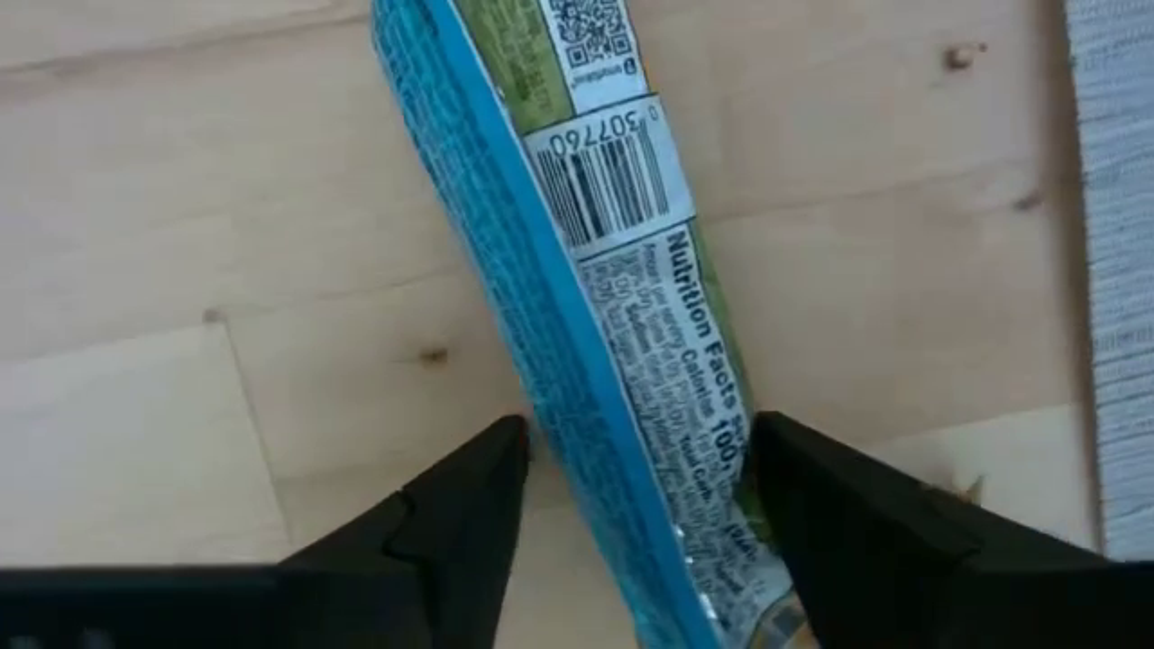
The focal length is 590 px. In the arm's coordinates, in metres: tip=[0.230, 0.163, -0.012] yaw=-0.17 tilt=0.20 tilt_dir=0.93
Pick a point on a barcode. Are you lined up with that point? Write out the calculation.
Barcode: at (603, 181)
Where the gripper would land: (635, 432)
Gap right in the image ≈ -0.009 m
Gap up in the image ≈ 0.044 m
Image right, in the arm's axes = (cos(yaw), sin(yaw)) = (cos(-0.17), sin(-0.17)) = (0.986, -0.169)
Image up, in the arm's axes = (-sin(yaw), cos(yaw)) = (0.169, 0.986)
Move = gap right * image right + gap up * image up = -0.009 * (0.986, -0.169) + 0.044 * (0.169, 0.986) = (-0.001, 0.045) m
New position = tip + move = (0.230, 0.163) + (-0.001, 0.045) = (0.229, 0.208) m
Distance to move = sqrt((-0.001)^2 + 0.045^2) = 0.045 m
Lined up (within 0.02 m)? 0.045 >= 0.02, so no
